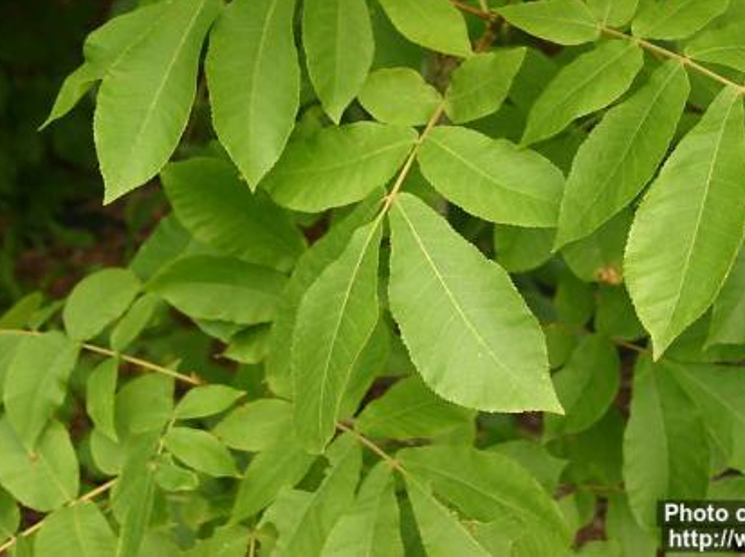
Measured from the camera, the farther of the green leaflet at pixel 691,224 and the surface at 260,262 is the surface at 260,262.
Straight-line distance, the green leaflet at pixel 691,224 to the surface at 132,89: 10.9 inches.
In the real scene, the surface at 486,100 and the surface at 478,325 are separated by 5.5 inches, point to point.
